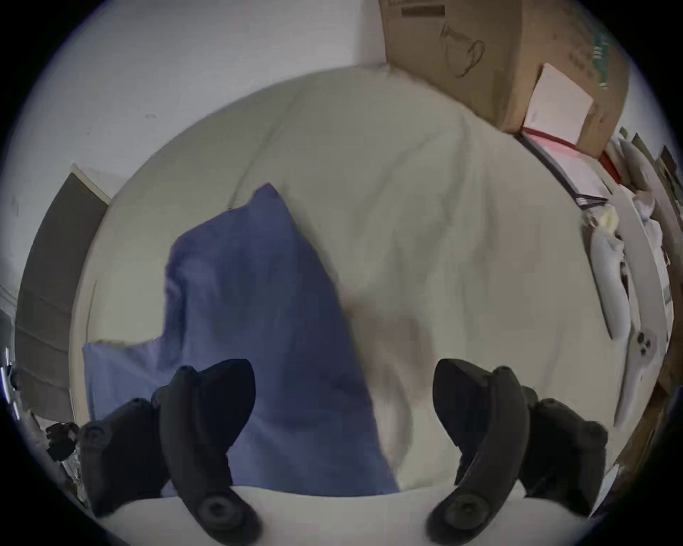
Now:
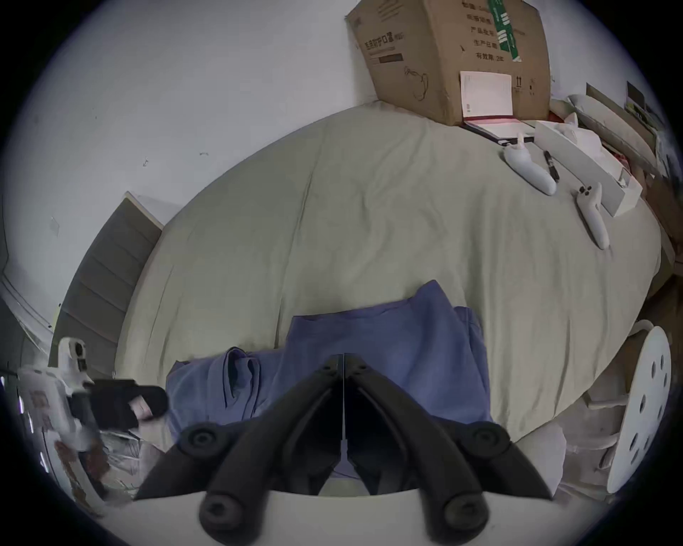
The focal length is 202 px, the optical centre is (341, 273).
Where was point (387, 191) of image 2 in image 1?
[377, 305]
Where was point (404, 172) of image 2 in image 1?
[426, 245]
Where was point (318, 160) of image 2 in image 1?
[263, 150]
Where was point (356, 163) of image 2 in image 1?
[324, 176]
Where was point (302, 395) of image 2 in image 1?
on the gripper
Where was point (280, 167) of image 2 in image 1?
[213, 150]
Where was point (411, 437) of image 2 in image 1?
on the gripper
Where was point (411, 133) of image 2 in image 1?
[441, 126]
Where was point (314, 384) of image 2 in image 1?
on the gripper
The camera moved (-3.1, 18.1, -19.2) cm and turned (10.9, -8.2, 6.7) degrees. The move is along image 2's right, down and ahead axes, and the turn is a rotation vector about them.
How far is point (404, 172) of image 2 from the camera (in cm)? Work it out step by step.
In image 1: (426, 245)
Lens distortion: too large to triangulate
Depth ≈ 33.0 cm
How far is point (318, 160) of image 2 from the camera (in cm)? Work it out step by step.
In image 1: (263, 150)
Lens distortion: too large to triangulate
Depth ≈ 47.4 cm
